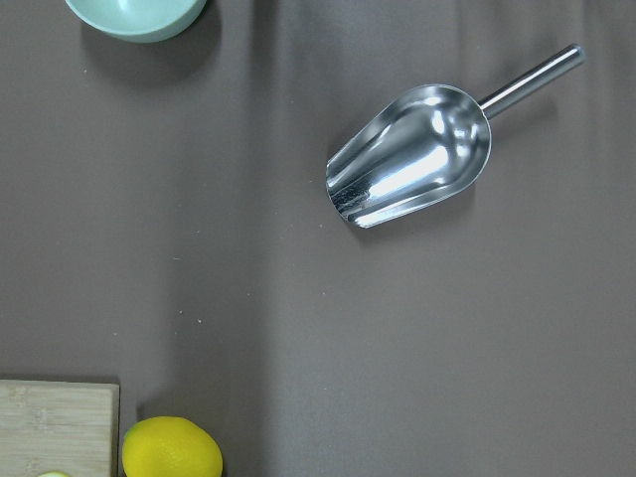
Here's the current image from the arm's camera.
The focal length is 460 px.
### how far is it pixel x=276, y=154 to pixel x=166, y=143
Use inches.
About 4.1 inches apart.

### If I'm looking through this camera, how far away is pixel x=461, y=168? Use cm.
It's 40.3 centimeters away.

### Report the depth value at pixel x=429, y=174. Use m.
About 0.408 meters.

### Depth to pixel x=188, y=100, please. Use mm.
Maybe 438 millimeters.

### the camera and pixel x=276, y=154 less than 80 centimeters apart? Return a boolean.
true

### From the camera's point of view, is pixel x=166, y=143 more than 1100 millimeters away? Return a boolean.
false

